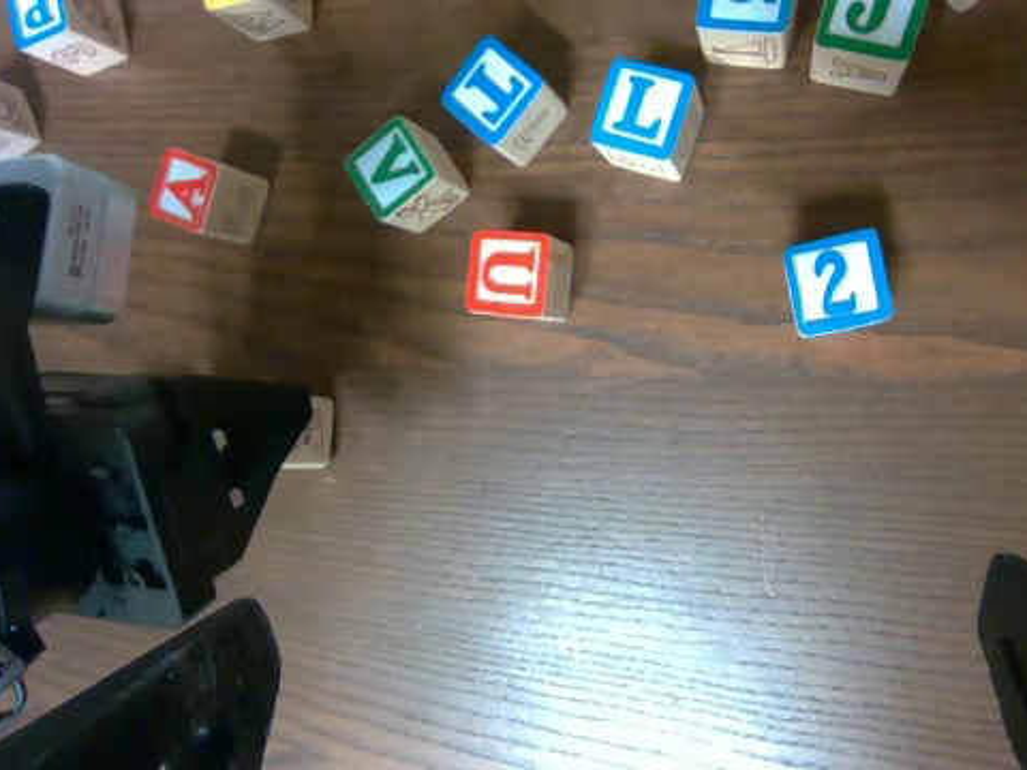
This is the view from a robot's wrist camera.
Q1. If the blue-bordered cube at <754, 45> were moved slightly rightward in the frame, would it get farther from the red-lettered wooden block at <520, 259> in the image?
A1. Yes.

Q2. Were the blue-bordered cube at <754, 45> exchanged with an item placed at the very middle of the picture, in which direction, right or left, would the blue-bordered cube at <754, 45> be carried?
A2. Left.

